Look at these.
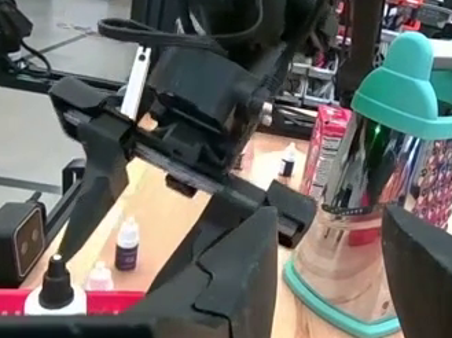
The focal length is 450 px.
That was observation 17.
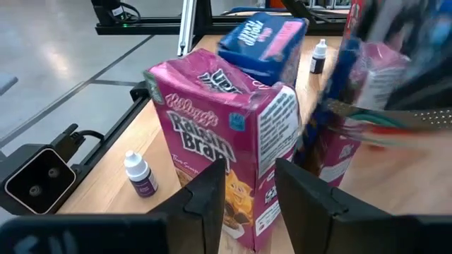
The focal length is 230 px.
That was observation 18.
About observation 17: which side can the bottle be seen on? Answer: left
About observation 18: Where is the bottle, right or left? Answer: left
